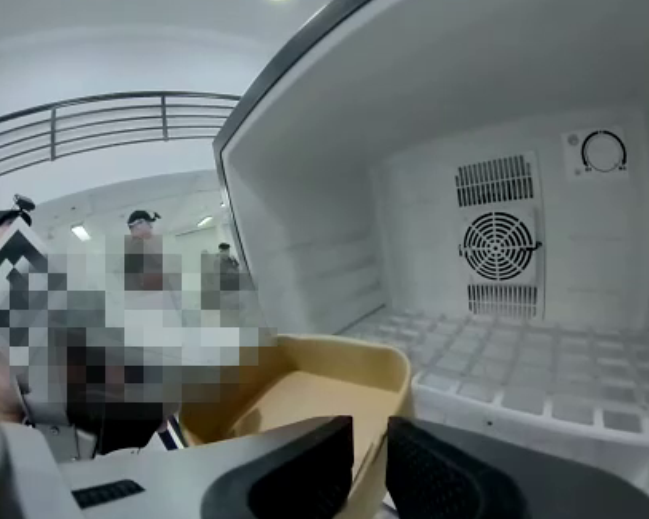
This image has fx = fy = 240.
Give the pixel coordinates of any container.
(310, 387)
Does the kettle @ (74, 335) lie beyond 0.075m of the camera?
I don't see a kettle.
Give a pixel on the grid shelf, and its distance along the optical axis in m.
(558, 371), 0.121m
